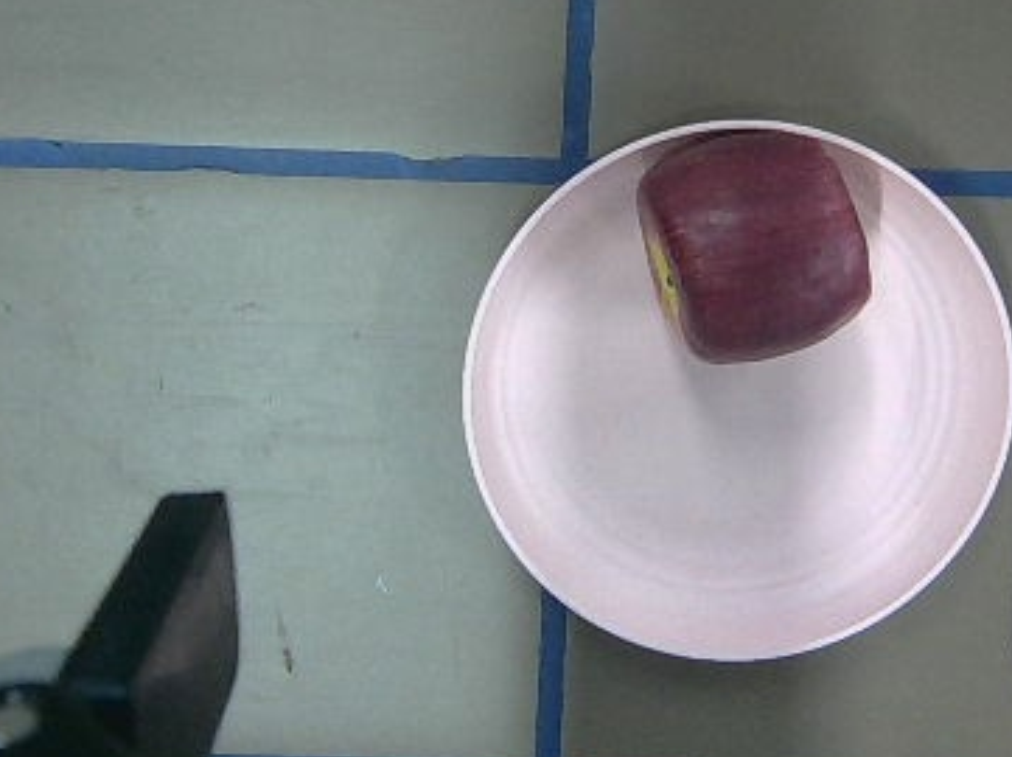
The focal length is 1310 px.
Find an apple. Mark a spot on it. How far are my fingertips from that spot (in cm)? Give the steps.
Where the fingertips would meet: at (624, 524), depth ~ 15.9 cm
Apple: at (747, 217), depth ~ 41.4 cm
Ahead = object depth - fingertip depth = 41.4 - 15.9 = 25.5 cm
Right of the fingertips ~ 5.7 cm
Down from the fingertips ~ -3.5 cm
Straight-line distance = sqrt(ahead**2 + right**2 + down**2) = sqrt(25.5**2 + 5.7**2 + (-3.5)**2) = 26.4 cm
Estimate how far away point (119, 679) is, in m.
0.110
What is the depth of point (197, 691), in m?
0.129
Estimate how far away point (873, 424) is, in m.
0.496
